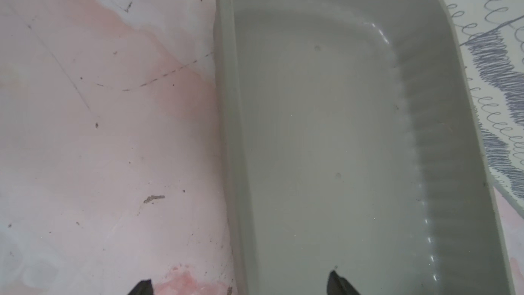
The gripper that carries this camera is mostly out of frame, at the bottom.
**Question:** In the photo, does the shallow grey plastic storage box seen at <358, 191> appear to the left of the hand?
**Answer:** no

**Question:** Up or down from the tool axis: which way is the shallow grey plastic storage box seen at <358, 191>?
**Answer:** down

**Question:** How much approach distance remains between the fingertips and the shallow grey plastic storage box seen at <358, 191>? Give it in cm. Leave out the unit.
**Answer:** 14.5

